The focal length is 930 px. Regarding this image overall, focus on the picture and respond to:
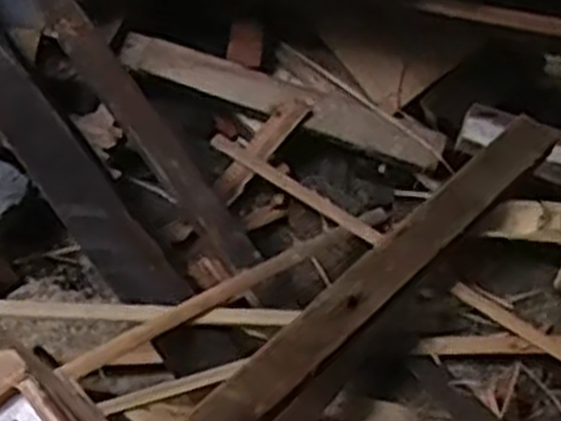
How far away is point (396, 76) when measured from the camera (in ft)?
3.29

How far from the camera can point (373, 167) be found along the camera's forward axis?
0.98 meters

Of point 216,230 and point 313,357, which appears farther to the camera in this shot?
point 216,230

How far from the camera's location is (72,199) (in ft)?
2.84

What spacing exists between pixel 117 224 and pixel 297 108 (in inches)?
9.40

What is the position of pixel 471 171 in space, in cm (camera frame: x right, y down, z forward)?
(12.5, -2.5, 60.8)

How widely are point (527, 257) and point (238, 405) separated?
50.3 cm

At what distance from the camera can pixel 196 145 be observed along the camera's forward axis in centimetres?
104.0

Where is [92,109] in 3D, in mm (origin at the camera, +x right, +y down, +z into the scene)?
(-206, -110, 1010)

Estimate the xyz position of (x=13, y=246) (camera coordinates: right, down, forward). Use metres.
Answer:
(-0.281, 0.038, 0.970)

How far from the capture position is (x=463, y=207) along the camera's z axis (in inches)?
23.78

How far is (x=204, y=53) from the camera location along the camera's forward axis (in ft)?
3.34

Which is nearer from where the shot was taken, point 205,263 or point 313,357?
point 313,357

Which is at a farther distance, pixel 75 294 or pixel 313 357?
pixel 75 294

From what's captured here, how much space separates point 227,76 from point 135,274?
0.27 metres

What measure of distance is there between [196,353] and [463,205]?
1.010ft

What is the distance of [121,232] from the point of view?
0.85 m

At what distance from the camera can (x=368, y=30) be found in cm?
98.9

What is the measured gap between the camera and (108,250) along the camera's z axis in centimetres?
84.1

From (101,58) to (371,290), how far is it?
1.508ft

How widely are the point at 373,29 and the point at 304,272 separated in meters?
0.27
